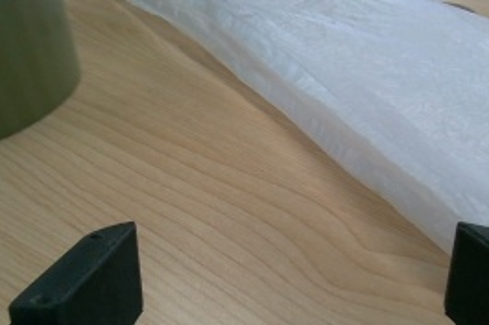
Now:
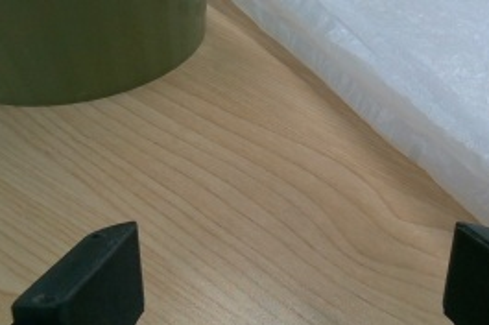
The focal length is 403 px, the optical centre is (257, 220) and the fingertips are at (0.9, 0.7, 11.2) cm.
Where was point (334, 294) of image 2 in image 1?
[306, 322]
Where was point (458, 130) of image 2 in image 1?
[412, 164]
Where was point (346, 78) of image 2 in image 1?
[315, 121]
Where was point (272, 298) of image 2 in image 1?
out of view
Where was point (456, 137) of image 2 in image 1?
[410, 171]
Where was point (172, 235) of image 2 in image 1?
[159, 276]
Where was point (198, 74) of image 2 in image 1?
[183, 125]
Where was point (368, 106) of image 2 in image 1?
[335, 146]
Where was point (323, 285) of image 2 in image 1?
[295, 314]
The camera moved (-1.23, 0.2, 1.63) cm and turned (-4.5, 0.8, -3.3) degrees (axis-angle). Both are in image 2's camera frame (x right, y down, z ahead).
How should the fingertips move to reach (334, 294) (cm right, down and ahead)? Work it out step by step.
In image 1: (306, 322)
Lens distortion: small
With the camera's turn undone = (306, 322) rotated by (4.5, -0.8, 3.3) degrees = (295, 291)
Shift in x = 295 - 334 = -39 px
Pixels from centre = 295 - 257 = 38 px
Depth = (focal length * move right - pixels from centre * move ahead) / shift = (403 * (-1.23) - 38 * 1.63) / (-39) = (-495.69 - 61.94) / (-39) = -557.63 / (-39) = 14.3 cm
Right of the camera = (x - centre x) * depth / focal length = (334 - 257) * 14.3 / 403 = 2.7 cm
Down from the camera = (y - centre y) * depth / focal length = (294 - 220) * 14.3 / 403 = 2.6 cm
Offset = (right, down, depth) - fingertips = (2.7, 2.6, 14.3) - (0.9, 0.7, 11.2) = (1.8, 1.9, 3.1) cm
Between the fingers? no
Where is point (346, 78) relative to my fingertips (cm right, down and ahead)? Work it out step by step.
In image 1: (315, 121)
Lens distortion: small
With the camera's turn undone = (315, 121) rotated by (4.5, -0.8, 3.3) degrees = (317, 90)
Shift in x = 317 - 346 = -29 px
Pixels from centre = 317 - 257 = 60 px
Depth = (focal length * move right - pixels from centre * move ahead) / shift = (403 * (-1.23) - 60 * 1.63) / (-29) = (-495.69 - 97.8) / (-29) = -593.49 / (-29) = 20.5 cm
Right of the camera = (x - centre x) * depth / focal length = (346 - 257) * 20.5 / 403 = 4.5 cm
Down from the camera = (y - centre y) * depth / focal length = (78 - 220) * 20.5 / 403 = -7.2 cm
Offset = (right, down, depth) - fingertips = (4.5, -7.2, 20.5) - (0.9, 0.7, 11.2) = (3.6, -7.9, 9.3) cm
Between the fingers? no
